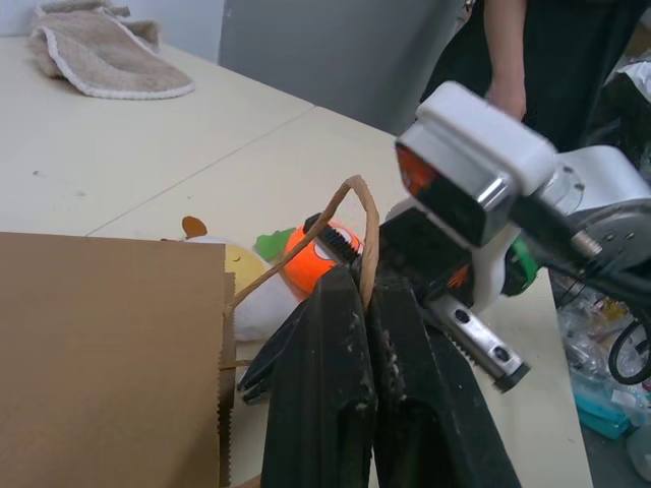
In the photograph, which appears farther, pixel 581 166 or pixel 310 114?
pixel 310 114

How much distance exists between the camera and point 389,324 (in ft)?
0.223

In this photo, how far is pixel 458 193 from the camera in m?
0.126

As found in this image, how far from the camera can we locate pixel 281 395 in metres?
0.060

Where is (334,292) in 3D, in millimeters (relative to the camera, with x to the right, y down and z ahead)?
(1, 9, 75)

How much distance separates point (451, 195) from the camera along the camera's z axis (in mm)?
131

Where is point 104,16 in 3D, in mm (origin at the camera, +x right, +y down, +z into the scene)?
(-364, -367, 628)

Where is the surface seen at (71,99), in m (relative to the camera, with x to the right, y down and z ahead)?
(-0.335, -0.189, 0.506)

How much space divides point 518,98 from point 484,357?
0.888 meters

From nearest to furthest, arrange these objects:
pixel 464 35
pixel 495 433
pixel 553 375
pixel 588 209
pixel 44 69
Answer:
1. pixel 495 433
2. pixel 588 209
3. pixel 553 375
4. pixel 44 69
5. pixel 464 35

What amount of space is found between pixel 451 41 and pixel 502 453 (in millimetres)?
1023

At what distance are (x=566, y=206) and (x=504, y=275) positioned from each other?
2.10 inches

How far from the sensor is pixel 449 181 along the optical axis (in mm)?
126

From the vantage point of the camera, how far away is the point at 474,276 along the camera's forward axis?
187mm

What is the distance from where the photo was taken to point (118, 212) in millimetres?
362

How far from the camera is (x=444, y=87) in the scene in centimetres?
13.5

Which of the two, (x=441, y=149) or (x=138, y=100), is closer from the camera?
(x=441, y=149)

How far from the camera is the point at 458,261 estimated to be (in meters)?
0.166

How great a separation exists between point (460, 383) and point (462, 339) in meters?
0.101

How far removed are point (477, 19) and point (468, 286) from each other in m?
0.902

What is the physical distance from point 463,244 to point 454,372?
11.7 cm

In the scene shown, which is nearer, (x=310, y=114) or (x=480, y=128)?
(x=480, y=128)

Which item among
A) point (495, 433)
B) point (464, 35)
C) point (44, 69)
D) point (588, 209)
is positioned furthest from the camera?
point (464, 35)
